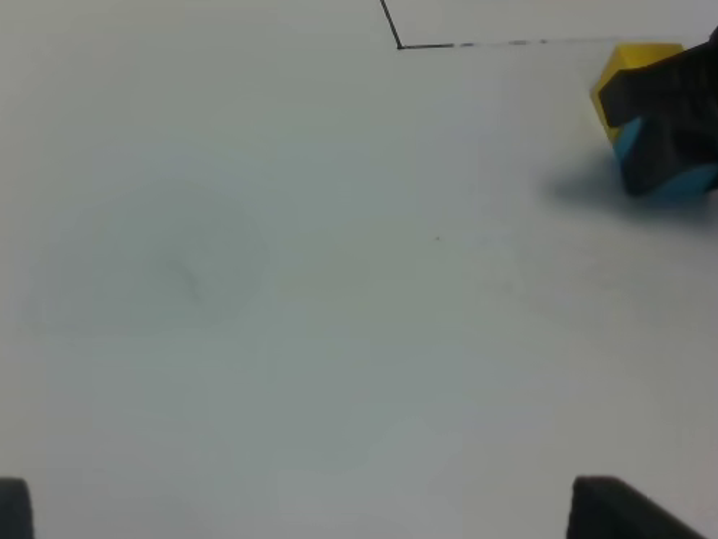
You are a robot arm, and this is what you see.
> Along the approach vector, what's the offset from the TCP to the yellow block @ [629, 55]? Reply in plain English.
40.1 cm ahead.
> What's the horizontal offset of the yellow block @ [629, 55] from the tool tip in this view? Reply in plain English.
19.0 cm right, approximately.
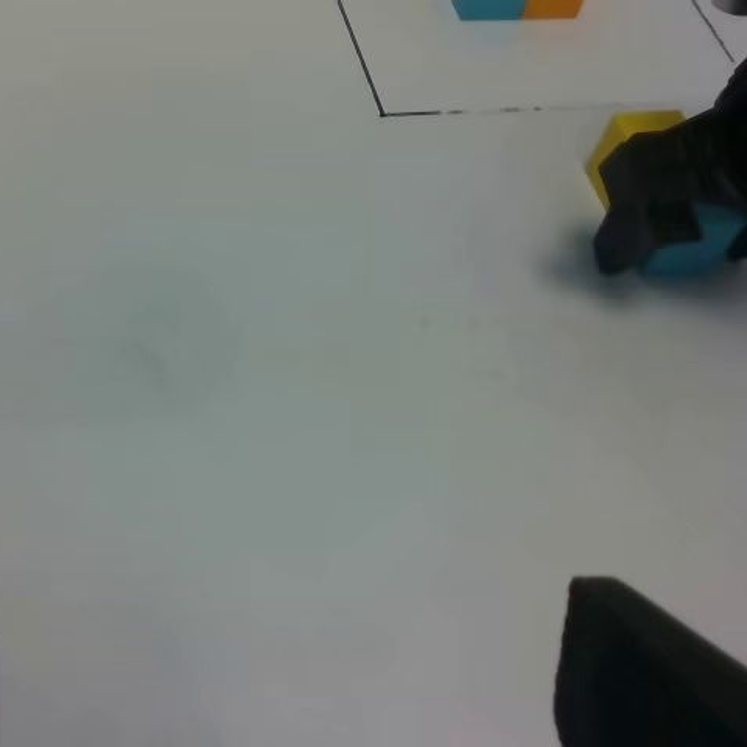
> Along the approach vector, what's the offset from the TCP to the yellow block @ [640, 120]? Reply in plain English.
40.4 cm ahead.
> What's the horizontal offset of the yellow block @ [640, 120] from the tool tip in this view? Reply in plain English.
19.7 cm right, approximately.
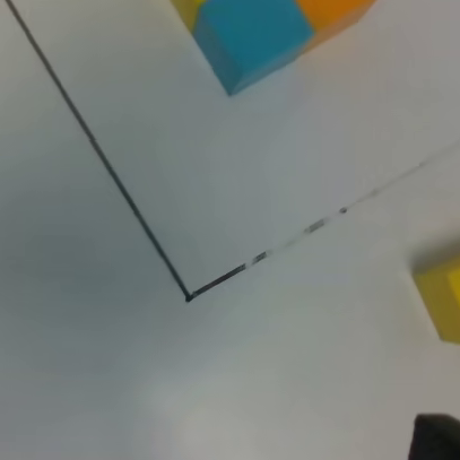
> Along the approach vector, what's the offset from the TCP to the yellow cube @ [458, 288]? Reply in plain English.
20.4 cm ahead.
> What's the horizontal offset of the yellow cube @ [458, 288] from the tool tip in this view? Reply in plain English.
15.3 cm right, approximately.
